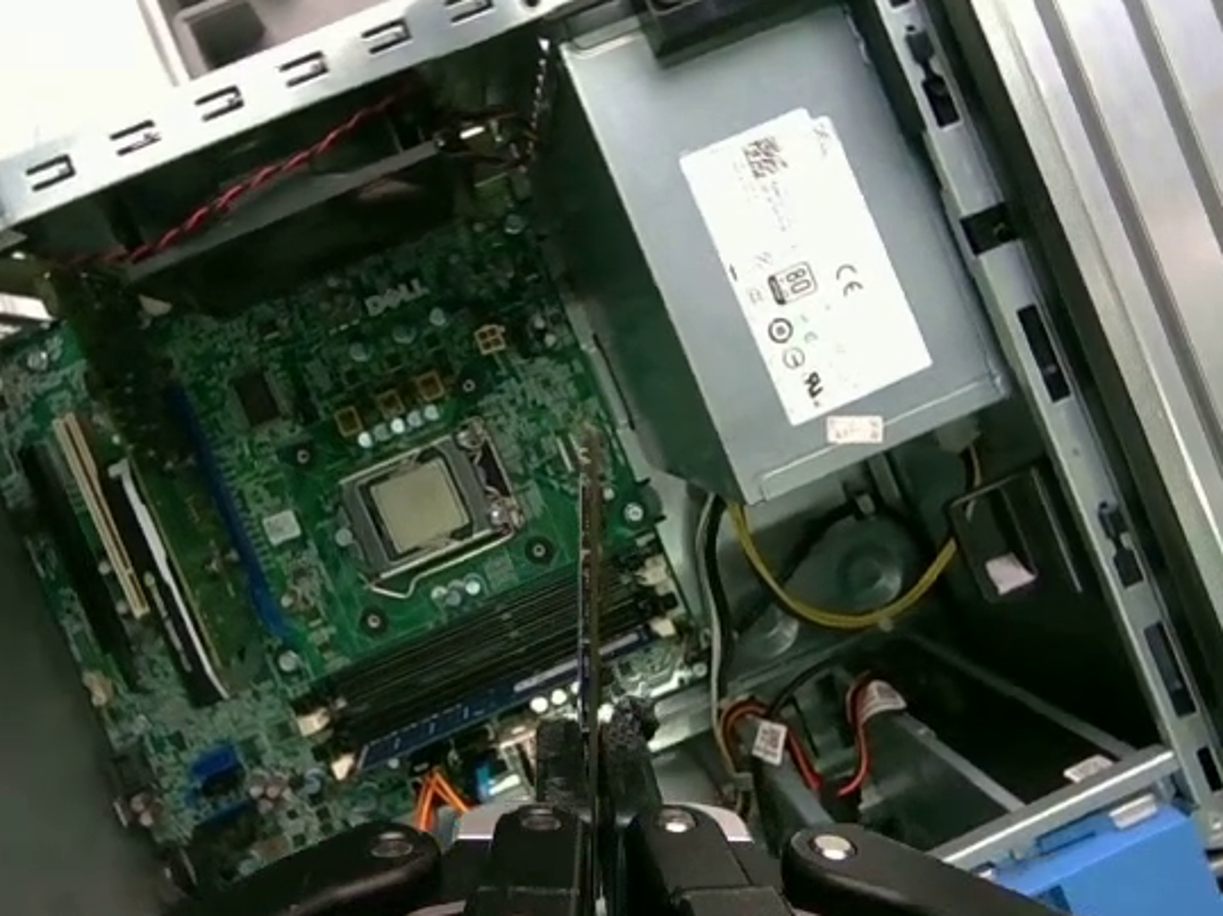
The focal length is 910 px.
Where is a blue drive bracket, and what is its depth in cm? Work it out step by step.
Pixel: (1140, 883)
Edge pixels: (996, 873), (1210, 873)
Size in the image = 1210 − 996 = 214 px
Real size ≈ 5.4 cm
Distance from the camera = focal length × real size / size in the image = 910 × 5.4 / 214 = 23.0 cm
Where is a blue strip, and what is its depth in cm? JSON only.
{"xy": [260, 594], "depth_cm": 36.2}
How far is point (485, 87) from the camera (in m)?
0.266
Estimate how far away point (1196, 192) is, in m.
0.413
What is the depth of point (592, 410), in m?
0.382
